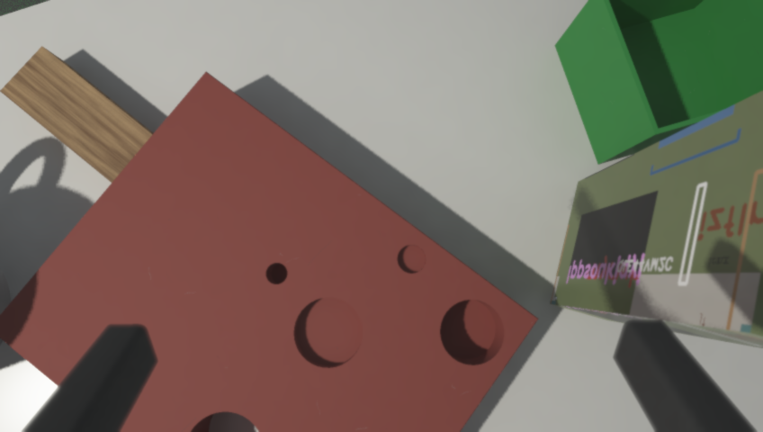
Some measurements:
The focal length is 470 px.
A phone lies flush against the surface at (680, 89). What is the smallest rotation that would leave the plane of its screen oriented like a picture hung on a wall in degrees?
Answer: 90°
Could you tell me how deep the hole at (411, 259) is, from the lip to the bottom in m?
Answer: 0.004 m
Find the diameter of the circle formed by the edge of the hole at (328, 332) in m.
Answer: 0.033 m
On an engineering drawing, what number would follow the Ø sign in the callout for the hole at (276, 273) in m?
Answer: 0.011 m
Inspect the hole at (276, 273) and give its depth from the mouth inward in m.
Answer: 0.012 m
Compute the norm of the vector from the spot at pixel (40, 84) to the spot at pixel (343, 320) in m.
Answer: 0.211 m
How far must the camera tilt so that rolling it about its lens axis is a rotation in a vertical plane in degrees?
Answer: 82°
